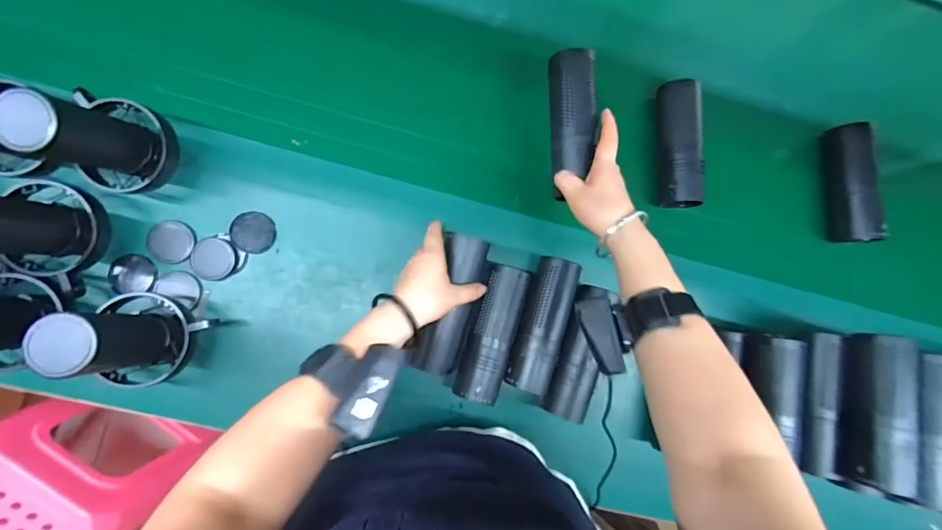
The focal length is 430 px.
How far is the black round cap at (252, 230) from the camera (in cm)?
52.9
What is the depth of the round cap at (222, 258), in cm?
52.3
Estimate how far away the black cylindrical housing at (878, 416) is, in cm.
47.5
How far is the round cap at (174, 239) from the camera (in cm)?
52.2
